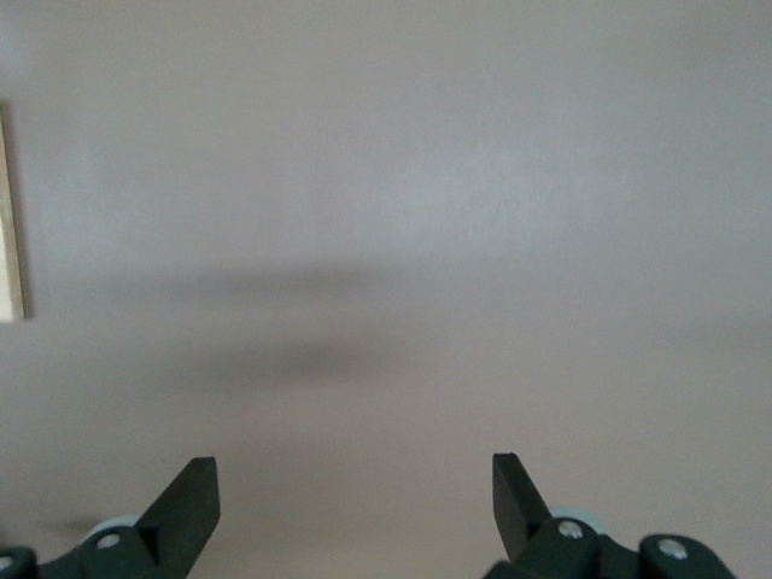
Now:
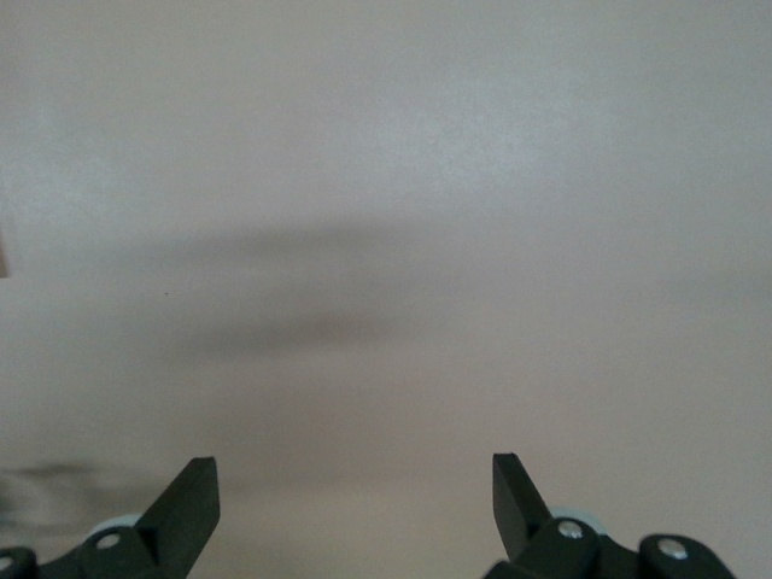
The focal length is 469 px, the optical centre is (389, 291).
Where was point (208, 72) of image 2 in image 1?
[247, 135]
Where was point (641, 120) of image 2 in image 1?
[657, 196]
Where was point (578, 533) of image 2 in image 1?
on the gripper
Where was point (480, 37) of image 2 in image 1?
[506, 115]
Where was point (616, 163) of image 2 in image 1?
[634, 236]
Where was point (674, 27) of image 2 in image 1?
[687, 114]
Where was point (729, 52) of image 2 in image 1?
[738, 139]
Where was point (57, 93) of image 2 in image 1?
[102, 148]
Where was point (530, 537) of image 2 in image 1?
on the gripper
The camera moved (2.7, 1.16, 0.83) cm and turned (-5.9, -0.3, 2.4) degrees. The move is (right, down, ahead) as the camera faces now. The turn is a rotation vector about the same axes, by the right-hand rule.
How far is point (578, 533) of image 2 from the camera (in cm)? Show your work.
In image 1: it moves with the camera, so can't triangulate
Depth by eye ≈ 10.2 cm
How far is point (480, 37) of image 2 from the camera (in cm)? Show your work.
In image 1: (506, 115)
Lens distortion: small
Corrected for the turn = (506, 115) rotated by (5.9, 0.3, -2.4) degrees = (505, 52)
Shift in x = 505 − 480 = 25 px
Pixels from centre = 505 − 389 = 116 px
Depth = (focal length × move right − pixels from centre × move ahead) / shift = (469 × 2.7 − 116 × 0.83) / 25 = (1266.3 − 96.28) / 25 = 1170.02 / 25 = 46.8 cm
